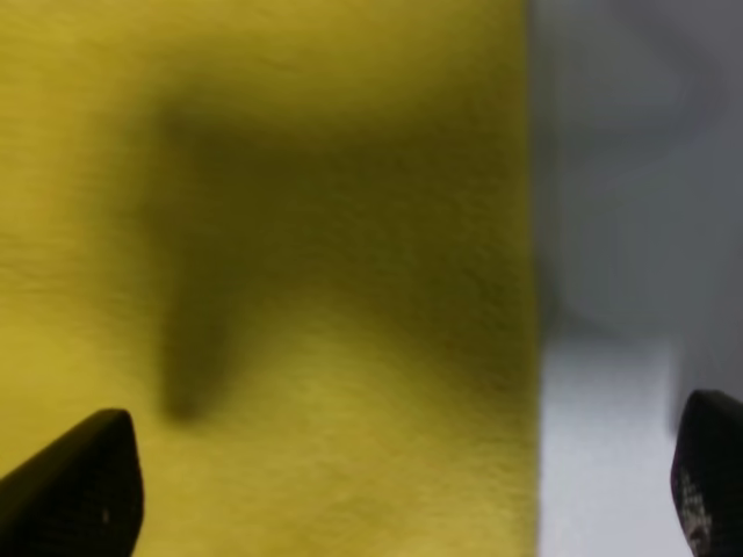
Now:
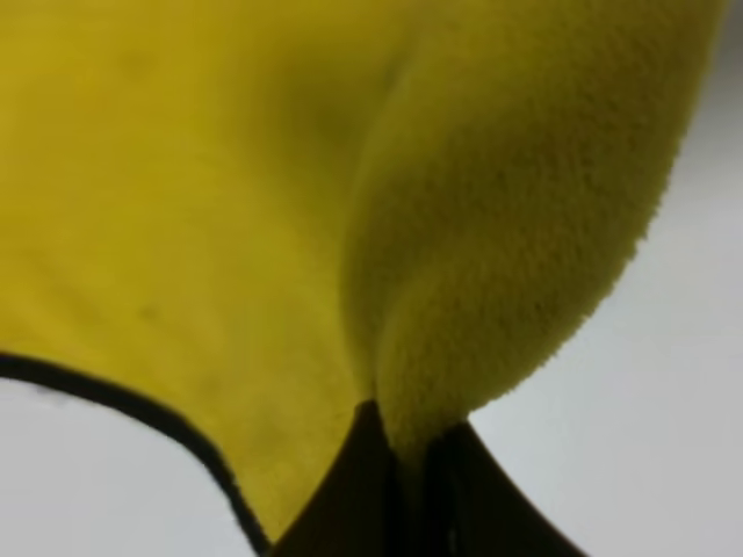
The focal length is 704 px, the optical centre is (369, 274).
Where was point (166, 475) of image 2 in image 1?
out of view
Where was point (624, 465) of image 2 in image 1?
out of view
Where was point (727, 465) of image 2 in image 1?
out of view
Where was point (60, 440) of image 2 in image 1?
out of view
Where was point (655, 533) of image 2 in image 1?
out of view
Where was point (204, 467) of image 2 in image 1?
out of view
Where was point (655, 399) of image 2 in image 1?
out of view
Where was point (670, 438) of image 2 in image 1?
out of view
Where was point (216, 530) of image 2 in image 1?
out of view
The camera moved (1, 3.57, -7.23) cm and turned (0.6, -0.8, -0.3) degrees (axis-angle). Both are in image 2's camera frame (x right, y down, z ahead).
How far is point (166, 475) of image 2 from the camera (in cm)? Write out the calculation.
Same point in image 1: out of view, so can't triangulate
Depth ≈ 24.8 cm
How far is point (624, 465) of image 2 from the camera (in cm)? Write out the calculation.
Same point in image 1: out of view, so can't triangulate
Depth ≈ 22.0 cm
